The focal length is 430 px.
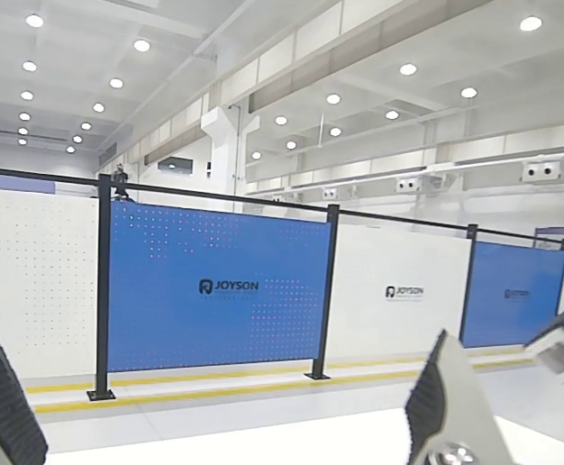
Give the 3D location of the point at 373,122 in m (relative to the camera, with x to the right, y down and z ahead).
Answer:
(1.854, -2.227, 9.701)

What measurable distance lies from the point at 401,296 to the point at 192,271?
1.686 m

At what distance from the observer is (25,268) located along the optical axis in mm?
1926

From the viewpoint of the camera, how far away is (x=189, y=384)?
2384 millimetres

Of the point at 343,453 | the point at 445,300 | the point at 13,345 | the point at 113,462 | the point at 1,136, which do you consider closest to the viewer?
the point at 113,462

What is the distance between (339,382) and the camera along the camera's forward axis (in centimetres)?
276.3

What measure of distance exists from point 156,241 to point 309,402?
1236mm

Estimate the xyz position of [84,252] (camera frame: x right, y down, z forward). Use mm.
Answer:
(-983, 88, 2071)

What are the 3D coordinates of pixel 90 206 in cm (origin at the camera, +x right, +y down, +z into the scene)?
(-94.2, -13.6, 208.9)

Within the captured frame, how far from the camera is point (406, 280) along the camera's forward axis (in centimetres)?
332.8

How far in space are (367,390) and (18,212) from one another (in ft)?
7.245

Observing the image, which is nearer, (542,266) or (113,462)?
(113,462)

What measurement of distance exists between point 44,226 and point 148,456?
1786mm

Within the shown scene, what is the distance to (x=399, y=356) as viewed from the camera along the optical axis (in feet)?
10.976

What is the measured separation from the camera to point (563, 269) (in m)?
4.401

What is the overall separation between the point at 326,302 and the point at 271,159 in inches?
307.58

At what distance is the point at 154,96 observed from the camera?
10260mm

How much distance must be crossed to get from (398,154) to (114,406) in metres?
8.469

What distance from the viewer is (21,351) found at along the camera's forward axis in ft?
6.263

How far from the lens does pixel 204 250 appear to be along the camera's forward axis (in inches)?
95.67

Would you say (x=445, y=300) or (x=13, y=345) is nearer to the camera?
(x=13, y=345)

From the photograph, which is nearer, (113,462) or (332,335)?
(113,462)

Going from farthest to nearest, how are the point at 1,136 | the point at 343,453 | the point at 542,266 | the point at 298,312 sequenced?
the point at 1,136 → the point at 542,266 → the point at 298,312 → the point at 343,453
